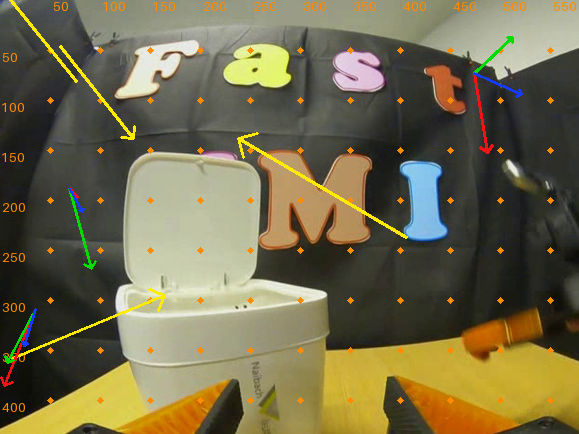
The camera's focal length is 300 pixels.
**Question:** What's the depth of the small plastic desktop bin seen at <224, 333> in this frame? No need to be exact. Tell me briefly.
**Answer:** Looks like 20 cm.

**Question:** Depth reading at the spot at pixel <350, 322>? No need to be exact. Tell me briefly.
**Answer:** Roughly 80 cm.

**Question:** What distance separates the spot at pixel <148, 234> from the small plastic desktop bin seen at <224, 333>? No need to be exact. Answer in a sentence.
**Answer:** That's roughly 19 cm.

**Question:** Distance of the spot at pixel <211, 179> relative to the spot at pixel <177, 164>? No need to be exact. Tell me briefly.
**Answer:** Roughly 5 cm.

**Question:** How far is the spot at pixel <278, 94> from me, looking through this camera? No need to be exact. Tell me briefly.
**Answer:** Maybe 87 cm.

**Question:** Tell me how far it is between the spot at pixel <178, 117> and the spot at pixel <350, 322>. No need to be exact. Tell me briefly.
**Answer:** Approximately 89 cm.

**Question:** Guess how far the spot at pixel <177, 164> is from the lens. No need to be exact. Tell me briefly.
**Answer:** Around 35 cm.

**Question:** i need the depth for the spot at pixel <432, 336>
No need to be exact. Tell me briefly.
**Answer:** About 80 cm from the camera.

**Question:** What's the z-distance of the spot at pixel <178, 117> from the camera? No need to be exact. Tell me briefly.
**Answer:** Maybe 82 cm.

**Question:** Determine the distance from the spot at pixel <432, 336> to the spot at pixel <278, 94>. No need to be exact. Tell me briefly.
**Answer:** Best guess: 103 cm.

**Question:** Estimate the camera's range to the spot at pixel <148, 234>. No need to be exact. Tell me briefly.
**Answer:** 33 cm or so.

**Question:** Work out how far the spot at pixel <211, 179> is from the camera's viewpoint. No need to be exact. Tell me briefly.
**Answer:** 37 cm or so.

